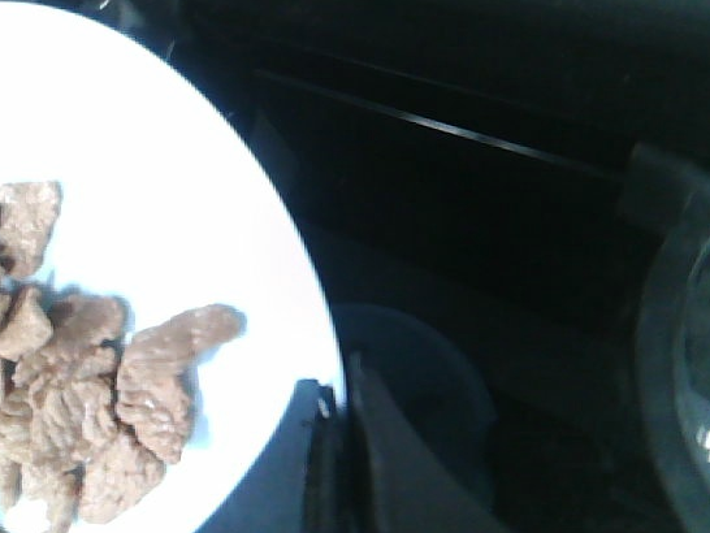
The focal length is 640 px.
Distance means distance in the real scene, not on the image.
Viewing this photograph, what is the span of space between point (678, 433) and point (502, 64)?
0.16 m

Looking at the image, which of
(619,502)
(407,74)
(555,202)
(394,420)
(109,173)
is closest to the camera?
(394,420)

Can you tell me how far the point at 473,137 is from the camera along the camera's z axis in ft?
0.89

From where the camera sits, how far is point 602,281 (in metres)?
0.24

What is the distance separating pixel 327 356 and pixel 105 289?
0.06 m

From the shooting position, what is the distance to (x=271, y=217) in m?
0.12

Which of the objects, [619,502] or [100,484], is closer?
[100,484]

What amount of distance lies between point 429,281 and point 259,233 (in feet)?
0.49

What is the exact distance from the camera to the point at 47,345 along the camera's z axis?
0.451 ft

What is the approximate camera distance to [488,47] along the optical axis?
0.28m

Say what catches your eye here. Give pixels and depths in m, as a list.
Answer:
- plate (165,163): 0.126 m
- meat (74,397): 0.136 m

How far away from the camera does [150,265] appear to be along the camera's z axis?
0.14 meters

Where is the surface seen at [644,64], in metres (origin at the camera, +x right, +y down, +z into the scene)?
(0.116, -0.081, 0.262)

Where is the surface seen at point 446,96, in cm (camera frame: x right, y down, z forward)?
(4.0, -7.4, 27.9)

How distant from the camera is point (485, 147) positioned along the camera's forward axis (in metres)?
0.27

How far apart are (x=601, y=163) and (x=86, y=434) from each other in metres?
0.21

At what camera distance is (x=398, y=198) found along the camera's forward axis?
271mm

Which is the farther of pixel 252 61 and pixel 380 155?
pixel 252 61
